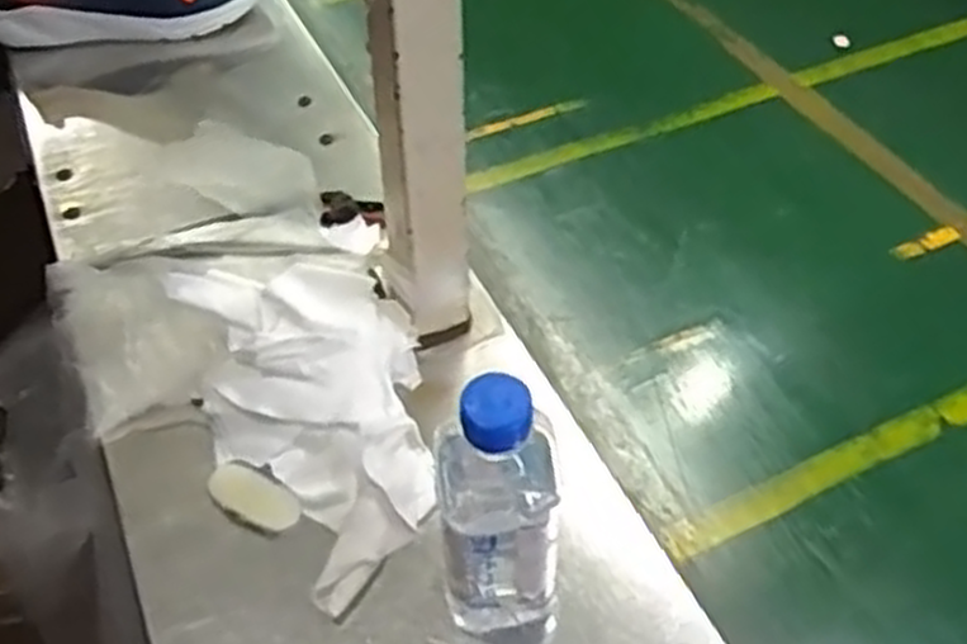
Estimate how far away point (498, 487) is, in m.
0.461
